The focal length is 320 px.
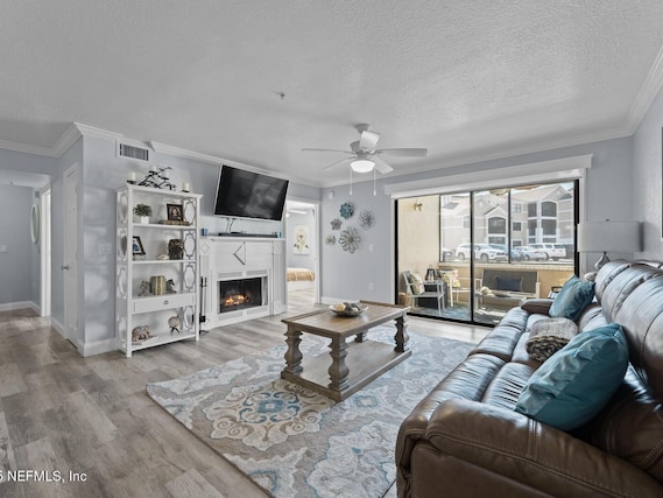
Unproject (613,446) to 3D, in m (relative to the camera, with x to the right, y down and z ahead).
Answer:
(0.83, 0.58, 0.94)

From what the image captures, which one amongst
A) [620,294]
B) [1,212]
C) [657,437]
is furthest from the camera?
[1,212]

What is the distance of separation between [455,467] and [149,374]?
285cm

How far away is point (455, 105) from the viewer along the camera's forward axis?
9.51 feet

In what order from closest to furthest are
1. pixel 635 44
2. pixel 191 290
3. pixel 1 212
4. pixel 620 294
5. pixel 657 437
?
pixel 657 437, pixel 620 294, pixel 635 44, pixel 191 290, pixel 1 212

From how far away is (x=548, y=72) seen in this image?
92.7 inches

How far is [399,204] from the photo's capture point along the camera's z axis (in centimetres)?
552

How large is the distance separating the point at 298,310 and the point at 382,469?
4.13 meters

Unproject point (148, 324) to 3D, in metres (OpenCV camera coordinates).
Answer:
(-2.19, 0.91, 3.88)

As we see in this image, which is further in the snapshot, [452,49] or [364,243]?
[364,243]

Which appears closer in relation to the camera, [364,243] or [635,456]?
[635,456]

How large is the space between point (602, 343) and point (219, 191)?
434cm

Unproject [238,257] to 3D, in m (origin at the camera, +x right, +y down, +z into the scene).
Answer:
(-1.42, 0.12, 4.91)

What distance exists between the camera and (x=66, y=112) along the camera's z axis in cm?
301

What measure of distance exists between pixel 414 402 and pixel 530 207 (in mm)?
3590

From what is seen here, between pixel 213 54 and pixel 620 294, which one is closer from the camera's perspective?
pixel 620 294

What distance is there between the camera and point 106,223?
362 cm

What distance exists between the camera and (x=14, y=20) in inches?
71.1

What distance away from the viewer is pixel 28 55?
2.13 meters

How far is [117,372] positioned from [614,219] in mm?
5402

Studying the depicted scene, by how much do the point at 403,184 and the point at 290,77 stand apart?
124 inches

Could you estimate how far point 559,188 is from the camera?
168 inches

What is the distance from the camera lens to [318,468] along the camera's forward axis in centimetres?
172
